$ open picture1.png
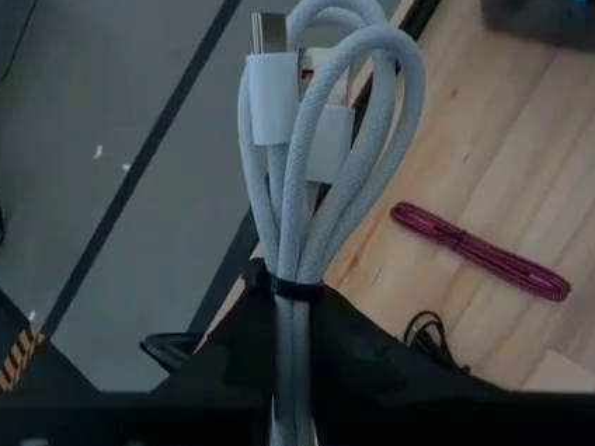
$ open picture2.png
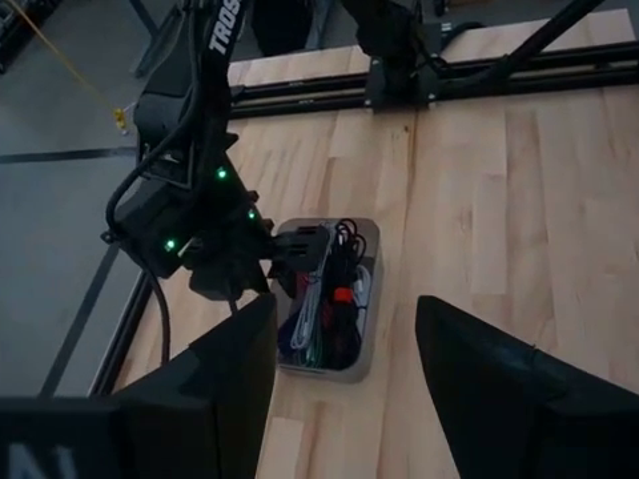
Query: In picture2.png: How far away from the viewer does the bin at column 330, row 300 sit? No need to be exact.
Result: The range from the camera to the bin at column 330, row 300 is 53 cm.
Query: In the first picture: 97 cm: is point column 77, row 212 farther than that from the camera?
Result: Yes.
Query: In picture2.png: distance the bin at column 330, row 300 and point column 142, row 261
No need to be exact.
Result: Measured in 3D, the distance from the bin at column 330, row 300 to point column 142, row 261 is 24 cm.
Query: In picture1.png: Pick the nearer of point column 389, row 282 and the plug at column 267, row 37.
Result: In the depth comparison of point column 389, row 282 and the plug at column 267, row 37, the closer one is the plug at column 267, row 37.
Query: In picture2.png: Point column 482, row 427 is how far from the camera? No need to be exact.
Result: The z-distance from the camera to point column 482, row 427 is 7 cm.
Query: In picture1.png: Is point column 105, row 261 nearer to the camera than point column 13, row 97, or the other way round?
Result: Point column 13, row 97 and point column 105, row 261 differ in depth, and the closer of them is point column 105, row 261.
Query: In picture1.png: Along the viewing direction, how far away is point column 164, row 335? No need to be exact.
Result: Point column 164, row 335 is at a depth of 55 cm.
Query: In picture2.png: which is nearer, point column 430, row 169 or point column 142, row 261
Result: Between point column 430, row 169 and point column 142, row 261, the one that comes first in depth is point column 142, row 261.
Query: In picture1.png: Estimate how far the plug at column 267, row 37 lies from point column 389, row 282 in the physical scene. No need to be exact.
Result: Between point column 389, row 282 and the plug at column 267, row 37, the distance is 40 cm.
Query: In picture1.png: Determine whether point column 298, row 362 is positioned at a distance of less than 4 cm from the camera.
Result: No.
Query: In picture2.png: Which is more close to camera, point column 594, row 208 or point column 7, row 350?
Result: Of point column 594, row 208 and point column 7, row 350, the one in front from the camera's view is point column 594, row 208.
